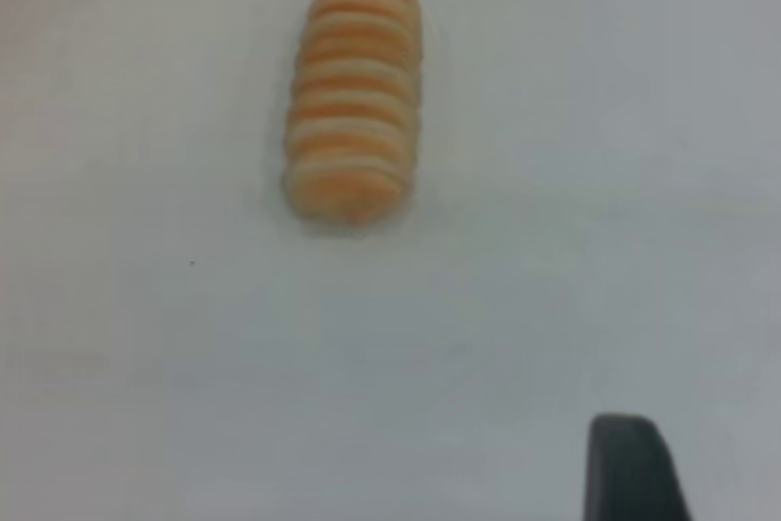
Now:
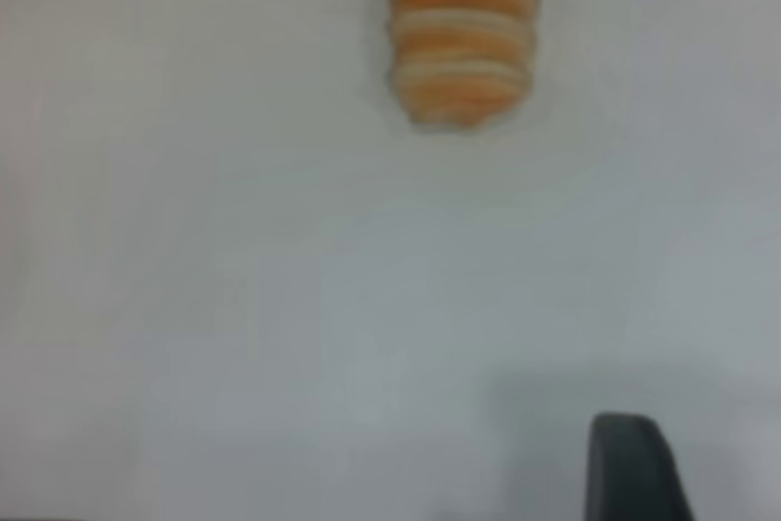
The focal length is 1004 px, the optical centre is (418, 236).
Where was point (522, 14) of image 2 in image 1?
[403, 127]
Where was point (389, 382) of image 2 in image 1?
[269, 461]
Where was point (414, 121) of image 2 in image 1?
[306, 226]
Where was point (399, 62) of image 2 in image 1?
[292, 164]
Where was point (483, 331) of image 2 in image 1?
[366, 412]
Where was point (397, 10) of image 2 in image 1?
[292, 125]
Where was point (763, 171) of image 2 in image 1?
[624, 278]
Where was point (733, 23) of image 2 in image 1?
[589, 162]
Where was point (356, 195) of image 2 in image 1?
[247, 289]
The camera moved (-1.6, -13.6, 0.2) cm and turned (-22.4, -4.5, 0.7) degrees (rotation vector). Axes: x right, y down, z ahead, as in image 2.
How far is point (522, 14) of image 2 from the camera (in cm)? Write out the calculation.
Same point in image 1: (403, 127)
Lens distortion: small
Without the rotation = (403, 127) rotated by (22.4, 4.5, -0.7) degrees = (482, -313)
Parallax in y = -313 - 14 = -327 px
Pixels from centre = -313 - 236 = -549 px
Depth = (focal length * move down - pixels from centre * move ahead) / parallax = (1004 * (-13.6) - (-549) * 0.2) / (-327) = (-13654.4 - (-109.8)) / (-327) = -13544.6 / (-327) = 41.4 cm
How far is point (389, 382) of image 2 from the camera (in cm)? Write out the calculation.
Same point in image 1: (269, 461)
Lens distortion: small
Without the rotation = (269, 461) rotated by (22.4, 4.5, -0.7) degrees = (351, 64)
Parallax in y = 64 - 382 = -318 px
Pixels from centre = 64 - 236 = -172 px
Depth = (focal length * move down - pixels from centre * move ahead) / parallax = (1004 * (-13.6) - (-172) * 0.2) / (-318) = (-13654.4 - (-34.4)) / (-318) = -13620 / (-318) = 42.8 cm
